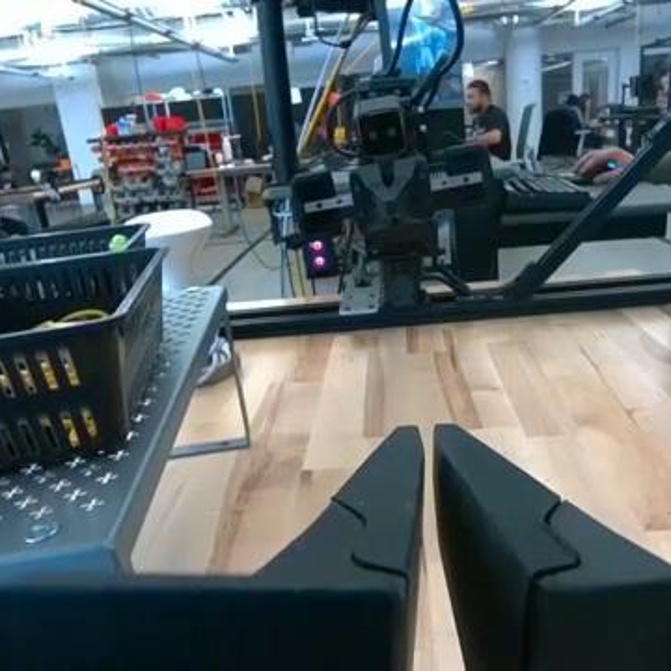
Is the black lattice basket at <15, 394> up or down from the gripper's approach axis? down
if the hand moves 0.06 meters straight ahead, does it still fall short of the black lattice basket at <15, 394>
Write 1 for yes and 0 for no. 1
